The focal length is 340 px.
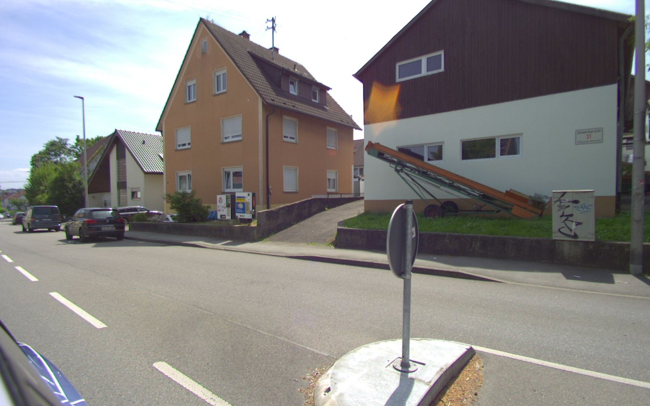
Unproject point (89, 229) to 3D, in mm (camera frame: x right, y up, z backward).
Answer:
(-10907, -1199, -15645)

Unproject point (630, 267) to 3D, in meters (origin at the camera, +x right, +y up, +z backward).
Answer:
(5.80, -1.20, -6.57)

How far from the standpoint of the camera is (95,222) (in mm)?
15918

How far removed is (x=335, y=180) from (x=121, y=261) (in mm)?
15462

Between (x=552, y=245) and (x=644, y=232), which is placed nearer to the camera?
(x=644, y=232)

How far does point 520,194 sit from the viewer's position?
32.1 ft

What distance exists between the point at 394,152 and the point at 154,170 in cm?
2367

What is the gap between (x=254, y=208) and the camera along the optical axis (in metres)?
13.6

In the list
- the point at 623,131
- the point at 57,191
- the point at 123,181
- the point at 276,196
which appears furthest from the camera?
the point at 57,191

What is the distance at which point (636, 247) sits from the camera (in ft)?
20.8

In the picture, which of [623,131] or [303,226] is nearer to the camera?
[623,131]

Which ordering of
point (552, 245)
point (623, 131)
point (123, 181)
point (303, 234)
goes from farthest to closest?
point (123, 181) > point (303, 234) > point (623, 131) > point (552, 245)

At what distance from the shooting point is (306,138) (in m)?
20.8

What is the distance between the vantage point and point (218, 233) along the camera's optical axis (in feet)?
48.4

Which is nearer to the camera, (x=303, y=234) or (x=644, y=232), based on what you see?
(x=644, y=232)

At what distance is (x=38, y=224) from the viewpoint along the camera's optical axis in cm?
2473

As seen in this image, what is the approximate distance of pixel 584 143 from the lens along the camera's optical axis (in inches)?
391

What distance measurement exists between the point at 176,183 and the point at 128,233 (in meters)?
4.45

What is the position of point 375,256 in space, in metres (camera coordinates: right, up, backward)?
(1.31, -1.35, -8.78)

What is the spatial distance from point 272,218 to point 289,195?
5.85 m

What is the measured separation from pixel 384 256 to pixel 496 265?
2.58 metres

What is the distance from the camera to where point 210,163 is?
20452 millimetres

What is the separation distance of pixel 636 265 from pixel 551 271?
1.31 m
